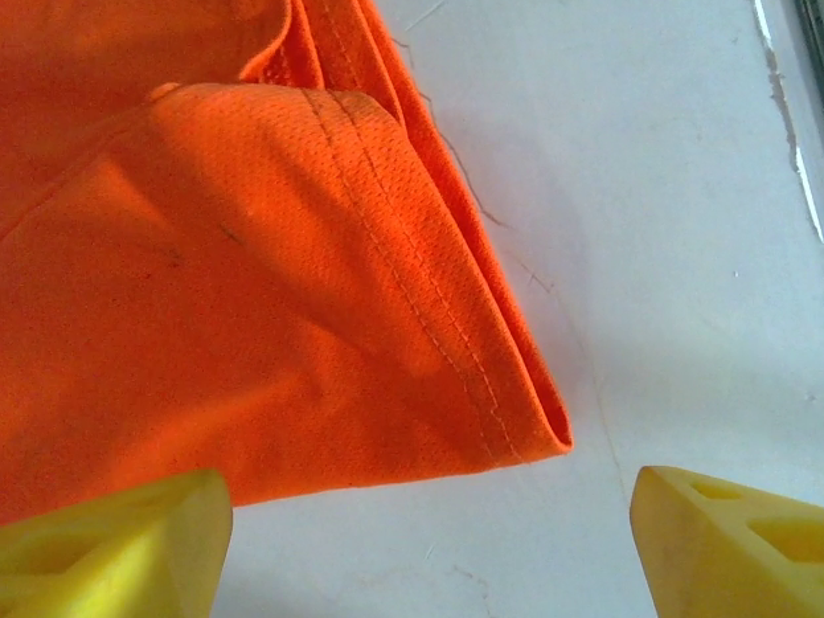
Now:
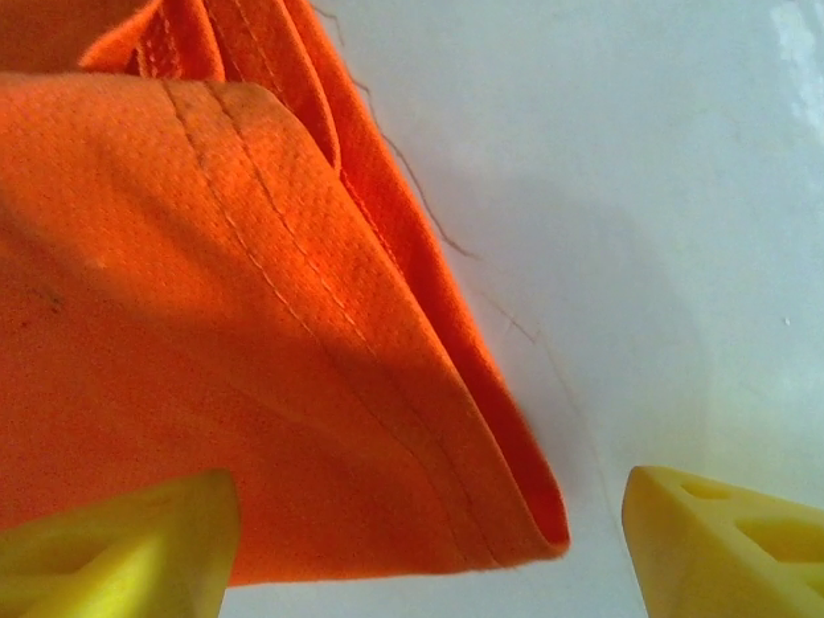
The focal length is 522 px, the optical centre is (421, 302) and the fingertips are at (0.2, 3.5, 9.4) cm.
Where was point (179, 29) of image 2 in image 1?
[292, 53]
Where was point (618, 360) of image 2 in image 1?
[611, 304]
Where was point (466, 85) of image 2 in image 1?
[502, 97]
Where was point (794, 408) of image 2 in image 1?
[742, 338]
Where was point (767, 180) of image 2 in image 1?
[721, 169]
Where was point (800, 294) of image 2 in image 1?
[746, 253]
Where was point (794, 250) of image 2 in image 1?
[741, 221]
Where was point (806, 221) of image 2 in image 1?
[749, 199]
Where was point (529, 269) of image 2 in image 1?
[546, 235]
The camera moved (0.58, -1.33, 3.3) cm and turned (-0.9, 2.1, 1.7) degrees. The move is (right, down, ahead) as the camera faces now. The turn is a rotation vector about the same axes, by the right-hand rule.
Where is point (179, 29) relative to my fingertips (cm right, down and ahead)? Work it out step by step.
Same point in image 1: (292, 53)
Lens distortion: small
With the camera's turn undone = (292, 53) rotated by (0.9, -2.1, -1.7) degrees = (263, 45)
Parallax in x = 263 − 179 = 84 px
Pixels from centre = 263 − 421 = -158 px
Depth = (focal length × move right − pixels from centre × move ahead) / parallax = (522 × 0.58 − (-158) × 3.3) / 84 = (302.76 − (-521.4)) / 84 = 824.16 / 84 = 9.8 cm
Right of the camera = (x − centre x) × depth / focal length = (179 − 421) × 9.8 / 522 = -4.5 cm
Down from the camera = (y − centre y) × depth / focal length = (29 − 302) × 9.8 / 522 = -5.1 cm
Offset = (right, down, depth) − fingertips = (-4.5, -5.1, 9.8) − (0.2, 3.5, 9.4) = (-4.7, -8.6, 0.4) cm
Between the fingers? no
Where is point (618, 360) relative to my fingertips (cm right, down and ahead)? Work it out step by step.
Same point in image 1: (611, 304)
Lens distortion: small
With the camera's turn undone = (611, 304) rotated by (0.9, -2.1, -1.7) degrees = (589, 291)
Parallax in y = 291 − 360 = -69 px
Pixels from centre = 291 − 302 = -11 px
Depth = (focal length × move down − pixels from centre × move ahead) / parallax = (522 × (-1.33) − (-11) × 3.3) / (-69) = (-694.26 − (-36.3)) / (-69) = -657.96 / (-69) = 9.5 cm
Right of the camera = (x − centre x) × depth / focal length = (618 − 421) × 9.5 / 522 = 3.6 cm
Down from the camera = (y − centre y) × depth / focal length = (360 − 302) × 9.5 / 522 = 1.1 cm
Offset = (right, down, depth) − fingertips = (3.6, 1.1, 9.5) − (0.2, 3.5, 9.4) = (3.4, -2.4, 0.1) cm
Between the fingers? no
